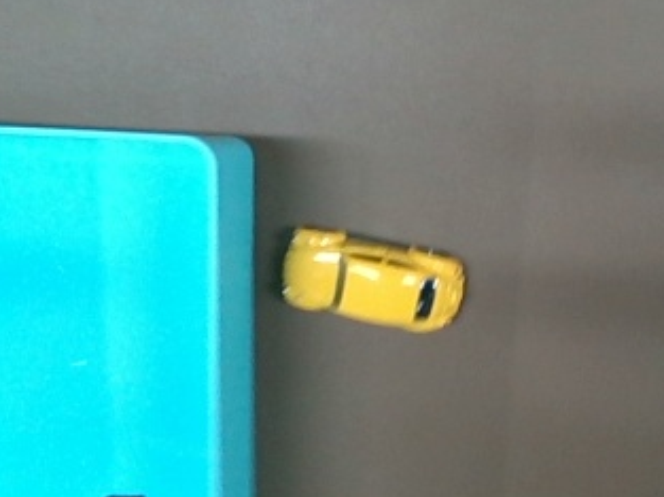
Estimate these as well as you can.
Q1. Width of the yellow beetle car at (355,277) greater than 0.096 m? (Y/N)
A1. N

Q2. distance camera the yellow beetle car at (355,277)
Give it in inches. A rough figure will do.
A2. The estimated depth of the yellow beetle car at (355,277) from the camera is 18 in.

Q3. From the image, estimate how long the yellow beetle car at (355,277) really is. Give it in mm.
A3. Along its longest axis, the yellow beetle car at (355,277) measures 104 mm.

